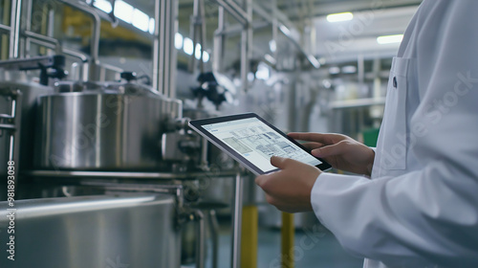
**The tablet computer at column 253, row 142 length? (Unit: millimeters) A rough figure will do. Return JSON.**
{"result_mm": 240}

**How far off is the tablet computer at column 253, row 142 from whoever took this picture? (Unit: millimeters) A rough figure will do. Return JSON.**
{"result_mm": 834}

